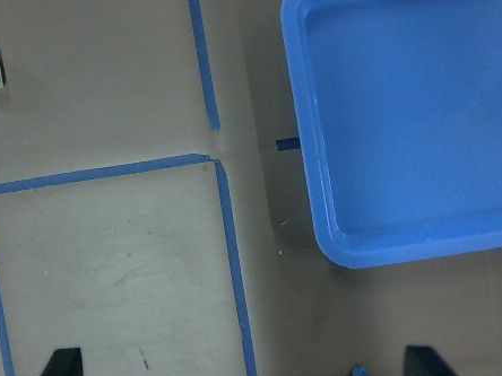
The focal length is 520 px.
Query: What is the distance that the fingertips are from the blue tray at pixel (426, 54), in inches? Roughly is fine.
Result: roughly 16 in
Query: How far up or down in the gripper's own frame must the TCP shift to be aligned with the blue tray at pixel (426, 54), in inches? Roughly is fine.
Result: up by 5 in
